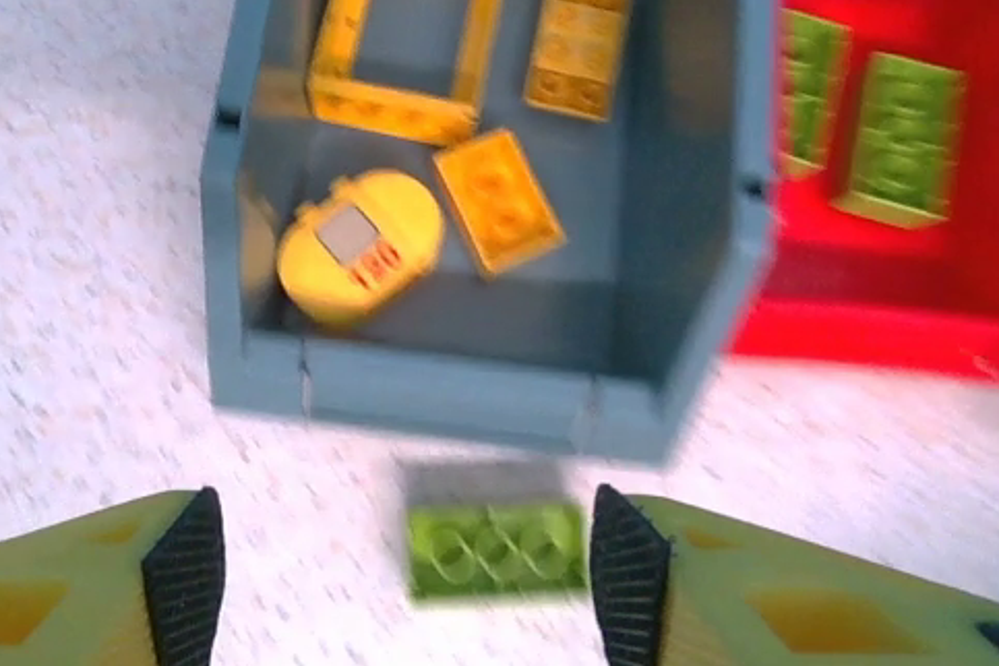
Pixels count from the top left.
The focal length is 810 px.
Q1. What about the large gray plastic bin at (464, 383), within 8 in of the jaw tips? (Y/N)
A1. Y

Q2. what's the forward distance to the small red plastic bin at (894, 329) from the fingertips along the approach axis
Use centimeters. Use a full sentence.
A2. The forward distance from the fingertips along the gripper's axis to the small red plastic bin at (894, 329) is 17 cm.

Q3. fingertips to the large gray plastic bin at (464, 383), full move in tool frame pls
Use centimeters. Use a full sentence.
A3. The fingertips will meet the large gray plastic bin at (464, 383) after a gripper-frame move of 2 cm right, 8 cm down and 14 cm forward.

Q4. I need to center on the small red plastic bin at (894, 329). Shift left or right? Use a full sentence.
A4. For alignment with the small red plastic bin at (894, 329), the direction of travel is right.

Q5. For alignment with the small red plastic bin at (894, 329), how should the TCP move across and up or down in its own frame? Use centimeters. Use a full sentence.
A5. Aligning the claw with the small red plastic bin at (894, 329) in the gripper's own frame takes 17 cm right and 8 cm down.

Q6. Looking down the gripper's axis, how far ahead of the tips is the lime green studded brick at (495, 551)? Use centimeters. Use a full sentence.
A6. Measured along the approach axis, the fingertips are short of the lime green studded brick at (495, 551) by 13 cm.

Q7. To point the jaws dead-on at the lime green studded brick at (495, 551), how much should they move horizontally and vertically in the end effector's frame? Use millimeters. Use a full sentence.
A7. The in-plane displacement from the gripper axis to the lime green studded brick at (495, 551) amounts to 31 mm right and 153 mm down.

